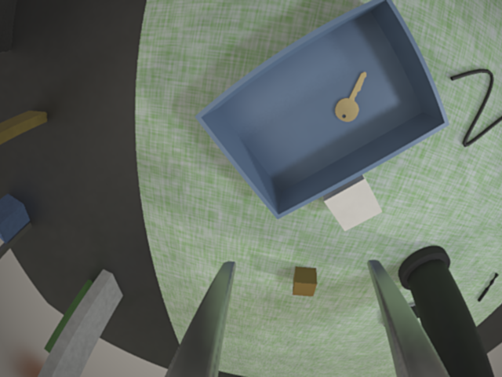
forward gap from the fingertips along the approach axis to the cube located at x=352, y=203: 10 cm.
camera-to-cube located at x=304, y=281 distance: 31 cm.
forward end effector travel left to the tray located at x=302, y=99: 15 cm.
